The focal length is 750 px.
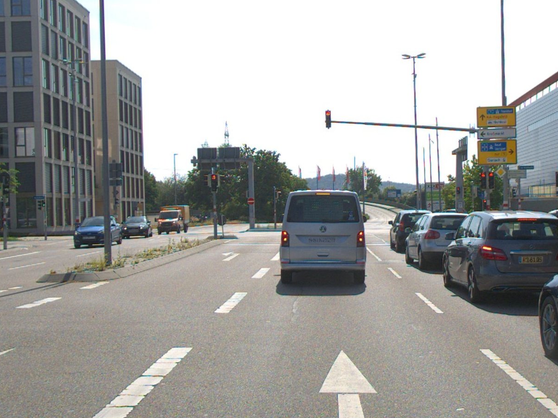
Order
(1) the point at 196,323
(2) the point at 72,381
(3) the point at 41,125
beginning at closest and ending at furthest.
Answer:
(2) the point at 72,381, (1) the point at 196,323, (3) the point at 41,125

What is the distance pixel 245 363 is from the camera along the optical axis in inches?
295

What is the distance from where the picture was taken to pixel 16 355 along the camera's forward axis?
8.18 metres

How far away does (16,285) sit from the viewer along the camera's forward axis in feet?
54.8

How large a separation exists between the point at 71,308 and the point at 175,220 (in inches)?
2332

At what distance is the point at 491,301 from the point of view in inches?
500

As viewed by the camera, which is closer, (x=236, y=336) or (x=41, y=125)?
(x=236, y=336)

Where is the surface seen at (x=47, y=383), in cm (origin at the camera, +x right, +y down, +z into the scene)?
(-203, 147, 676)

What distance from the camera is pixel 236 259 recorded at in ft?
80.6

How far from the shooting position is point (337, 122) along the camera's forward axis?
1495 inches

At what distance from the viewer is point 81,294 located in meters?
14.4

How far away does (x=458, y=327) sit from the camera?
9840 millimetres

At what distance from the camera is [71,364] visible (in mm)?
7570

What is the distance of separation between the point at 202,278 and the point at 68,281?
295 centimetres

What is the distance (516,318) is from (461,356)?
317cm

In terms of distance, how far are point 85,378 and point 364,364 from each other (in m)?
2.67

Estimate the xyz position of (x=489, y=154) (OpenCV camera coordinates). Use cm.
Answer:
(1069, -263, 3721)

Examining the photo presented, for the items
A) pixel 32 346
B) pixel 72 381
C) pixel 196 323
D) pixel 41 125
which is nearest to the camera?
pixel 72 381

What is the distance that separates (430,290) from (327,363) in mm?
7560

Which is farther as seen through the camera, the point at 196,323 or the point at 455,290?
the point at 455,290

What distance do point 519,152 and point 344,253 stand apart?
943 inches

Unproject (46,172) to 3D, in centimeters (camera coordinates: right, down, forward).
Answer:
(-2444, -374, 8116)

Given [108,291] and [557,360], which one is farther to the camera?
[108,291]
